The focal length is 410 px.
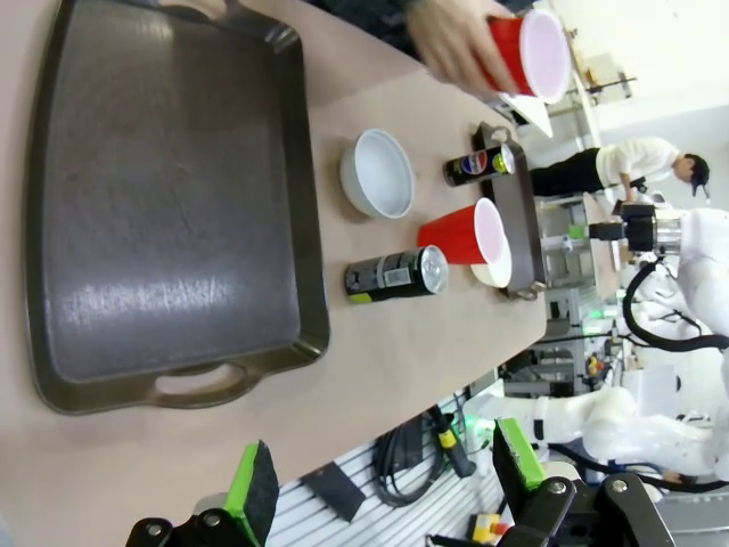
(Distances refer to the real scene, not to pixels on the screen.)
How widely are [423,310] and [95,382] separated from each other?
472 mm

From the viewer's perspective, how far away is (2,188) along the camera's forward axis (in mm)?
217

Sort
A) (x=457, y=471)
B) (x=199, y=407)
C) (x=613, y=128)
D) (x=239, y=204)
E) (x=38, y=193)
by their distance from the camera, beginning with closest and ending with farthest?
(x=38, y=193), (x=199, y=407), (x=239, y=204), (x=457, y=471), (x=613, y=128)

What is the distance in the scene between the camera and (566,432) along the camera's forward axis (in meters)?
0.85

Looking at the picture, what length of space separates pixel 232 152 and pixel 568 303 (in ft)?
9.23

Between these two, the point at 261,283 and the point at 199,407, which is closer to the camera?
the point at 199,407

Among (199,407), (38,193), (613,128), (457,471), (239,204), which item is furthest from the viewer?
(613,128)

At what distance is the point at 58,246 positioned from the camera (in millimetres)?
255

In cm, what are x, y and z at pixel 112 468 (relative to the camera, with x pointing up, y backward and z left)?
(-14.9, -26.6, 19.4)

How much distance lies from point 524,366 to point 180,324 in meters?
3.14

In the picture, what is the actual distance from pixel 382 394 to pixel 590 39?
5.23 m

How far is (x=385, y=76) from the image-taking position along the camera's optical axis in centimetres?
61.0

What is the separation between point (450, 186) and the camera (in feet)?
2.38

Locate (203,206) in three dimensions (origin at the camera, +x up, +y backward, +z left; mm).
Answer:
(70, -360, 141)

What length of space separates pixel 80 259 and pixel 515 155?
0.96m

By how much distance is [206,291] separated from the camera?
1.174 feet

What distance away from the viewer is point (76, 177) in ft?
0.87

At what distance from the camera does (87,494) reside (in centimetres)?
24.4

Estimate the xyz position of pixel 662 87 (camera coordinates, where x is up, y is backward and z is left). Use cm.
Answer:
(219.8, -335.2, -345.4)

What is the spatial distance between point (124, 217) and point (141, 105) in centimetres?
10.4

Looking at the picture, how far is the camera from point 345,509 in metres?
0.65

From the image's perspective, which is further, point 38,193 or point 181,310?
point 181,310

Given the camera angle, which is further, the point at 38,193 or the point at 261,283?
the point at 261,283
